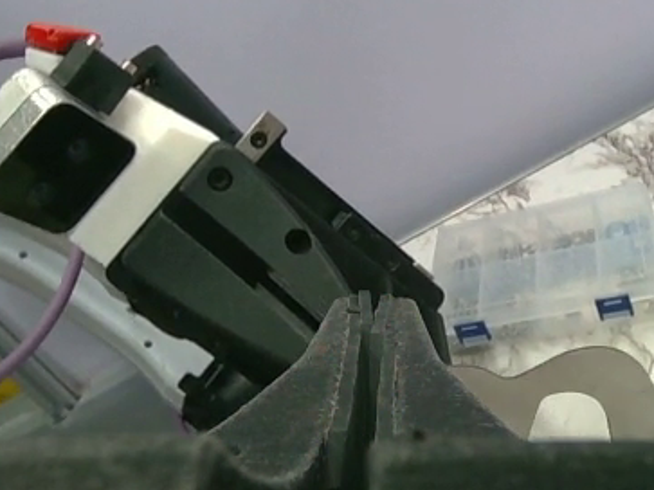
From the viewpoint of this photo, pixel <218, 197> is 22.8 centimeters away.
The estimated distance from pixel <218, 197> to pixel <6, 263> is 34.1 centimeters.
The depth of pixel <588, 128> is 82.5 centimeters.
